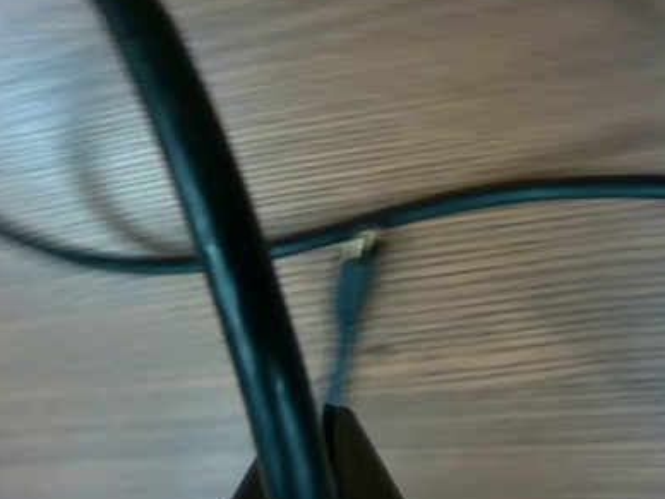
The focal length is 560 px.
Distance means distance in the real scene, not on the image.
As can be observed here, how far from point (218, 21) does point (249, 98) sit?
0.022 meters

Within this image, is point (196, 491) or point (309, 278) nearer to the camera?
point (309, 278)

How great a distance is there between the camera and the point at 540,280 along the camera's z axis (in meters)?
0.153

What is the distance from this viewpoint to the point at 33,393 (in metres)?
0.195

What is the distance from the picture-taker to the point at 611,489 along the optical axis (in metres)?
0.167

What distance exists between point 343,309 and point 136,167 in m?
0.075

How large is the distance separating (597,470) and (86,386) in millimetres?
164

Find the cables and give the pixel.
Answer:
[184,126]

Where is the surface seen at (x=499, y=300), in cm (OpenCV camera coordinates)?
(4.6, 1.4, 15.6)

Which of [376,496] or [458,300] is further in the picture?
[458,300]

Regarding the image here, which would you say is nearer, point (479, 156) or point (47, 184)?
point (479, 156)

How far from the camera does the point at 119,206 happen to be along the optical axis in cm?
16.9

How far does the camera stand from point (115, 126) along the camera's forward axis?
162mm

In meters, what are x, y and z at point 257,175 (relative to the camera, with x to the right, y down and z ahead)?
(-0.021, -0.021, 0.159)

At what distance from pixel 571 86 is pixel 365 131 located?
5.3cm

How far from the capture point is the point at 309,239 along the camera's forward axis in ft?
0.528

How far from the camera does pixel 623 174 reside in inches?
5.58

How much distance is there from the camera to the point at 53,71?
6.31 inches
